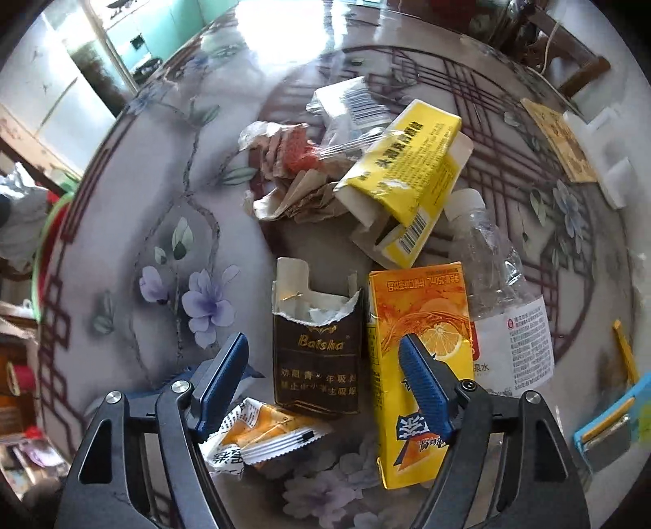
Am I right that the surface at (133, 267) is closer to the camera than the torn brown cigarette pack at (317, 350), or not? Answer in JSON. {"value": false}
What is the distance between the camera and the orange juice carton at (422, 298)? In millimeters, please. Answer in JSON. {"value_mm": 124}
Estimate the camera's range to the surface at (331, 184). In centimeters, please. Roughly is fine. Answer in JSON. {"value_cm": 13}
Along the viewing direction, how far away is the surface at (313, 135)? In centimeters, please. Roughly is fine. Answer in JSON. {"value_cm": 19}
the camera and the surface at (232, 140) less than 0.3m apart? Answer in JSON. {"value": true}
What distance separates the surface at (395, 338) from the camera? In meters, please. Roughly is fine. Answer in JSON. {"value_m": 0.12}
